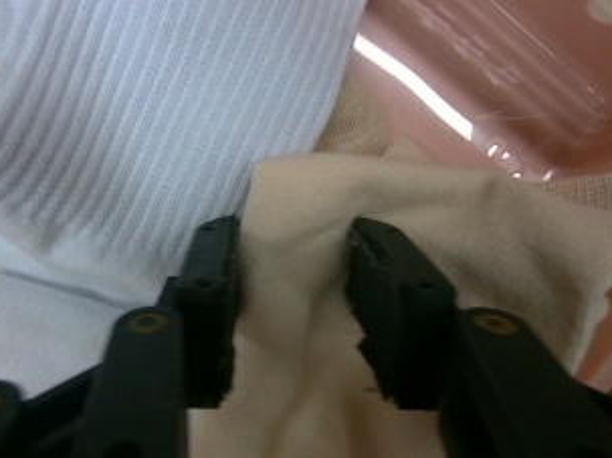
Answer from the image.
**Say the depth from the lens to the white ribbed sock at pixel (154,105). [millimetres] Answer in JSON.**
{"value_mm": 92}

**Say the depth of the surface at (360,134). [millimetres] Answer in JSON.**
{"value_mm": 113}

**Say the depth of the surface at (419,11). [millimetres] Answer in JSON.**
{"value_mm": 119}

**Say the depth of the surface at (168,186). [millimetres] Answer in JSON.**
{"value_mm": 96}

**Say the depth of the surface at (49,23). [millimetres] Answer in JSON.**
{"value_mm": 82}

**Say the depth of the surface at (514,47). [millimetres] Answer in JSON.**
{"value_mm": 123}

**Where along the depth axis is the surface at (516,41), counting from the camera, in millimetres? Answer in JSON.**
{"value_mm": 122}

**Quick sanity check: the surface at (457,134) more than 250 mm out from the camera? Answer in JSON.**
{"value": false}

